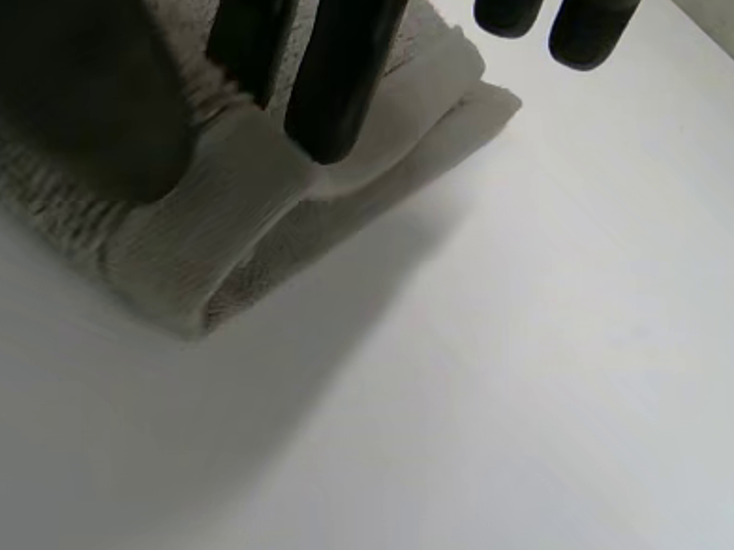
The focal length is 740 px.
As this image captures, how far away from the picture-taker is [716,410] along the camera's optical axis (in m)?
0.252

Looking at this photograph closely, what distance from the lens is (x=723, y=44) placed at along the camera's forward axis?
0.623 meters

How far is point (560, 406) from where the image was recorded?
20.9cm

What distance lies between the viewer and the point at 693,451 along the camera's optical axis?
0.763 feet

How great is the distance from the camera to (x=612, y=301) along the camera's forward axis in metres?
0.252

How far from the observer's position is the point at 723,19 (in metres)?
0.615

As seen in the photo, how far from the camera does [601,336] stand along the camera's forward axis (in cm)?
23.8

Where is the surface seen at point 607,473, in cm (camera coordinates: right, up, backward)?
(6.3, -5.2, -20.6)

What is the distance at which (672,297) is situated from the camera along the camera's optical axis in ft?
0.911

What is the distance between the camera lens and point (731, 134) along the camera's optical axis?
1.526 feet
